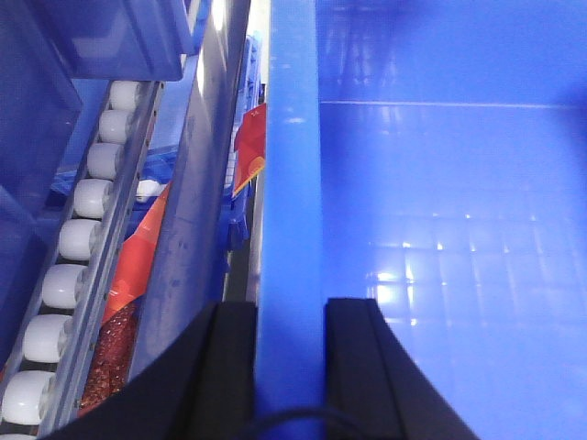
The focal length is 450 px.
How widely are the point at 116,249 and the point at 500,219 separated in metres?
0.28

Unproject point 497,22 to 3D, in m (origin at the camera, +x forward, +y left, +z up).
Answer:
(0.269, -0.127, 0.105)

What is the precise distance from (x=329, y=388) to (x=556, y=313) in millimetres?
241

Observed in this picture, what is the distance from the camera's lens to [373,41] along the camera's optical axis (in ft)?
0.95

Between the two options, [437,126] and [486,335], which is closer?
[486,335]

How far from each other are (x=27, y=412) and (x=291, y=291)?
0.24 metres

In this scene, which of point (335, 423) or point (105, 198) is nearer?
point (335, 423)

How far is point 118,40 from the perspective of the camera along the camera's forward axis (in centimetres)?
36.8

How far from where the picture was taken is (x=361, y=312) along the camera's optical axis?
0.10 m

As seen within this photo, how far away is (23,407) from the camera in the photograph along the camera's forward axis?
27.1 centimetres

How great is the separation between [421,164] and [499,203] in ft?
0.18

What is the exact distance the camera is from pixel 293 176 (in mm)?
139

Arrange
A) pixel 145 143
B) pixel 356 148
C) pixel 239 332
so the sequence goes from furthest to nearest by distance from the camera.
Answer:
1. pixel 145 143
2. pixel 356 148
3. pixel 239 332

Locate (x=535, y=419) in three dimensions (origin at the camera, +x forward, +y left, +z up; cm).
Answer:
(24.4, -13.6, -11.9)

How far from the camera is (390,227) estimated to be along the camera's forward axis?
0.949ft

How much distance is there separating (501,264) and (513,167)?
0.07 m

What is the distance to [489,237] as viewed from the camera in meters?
0.29

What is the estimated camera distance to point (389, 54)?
298 mm

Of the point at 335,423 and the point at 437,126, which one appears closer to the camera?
the point at 335,423

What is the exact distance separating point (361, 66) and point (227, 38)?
139mm

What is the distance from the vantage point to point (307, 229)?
12.7 centimetres

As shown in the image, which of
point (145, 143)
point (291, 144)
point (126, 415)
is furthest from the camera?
point (145, 143)

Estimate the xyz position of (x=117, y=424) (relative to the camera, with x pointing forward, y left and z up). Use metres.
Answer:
(0.069, 0.025, -0.034)
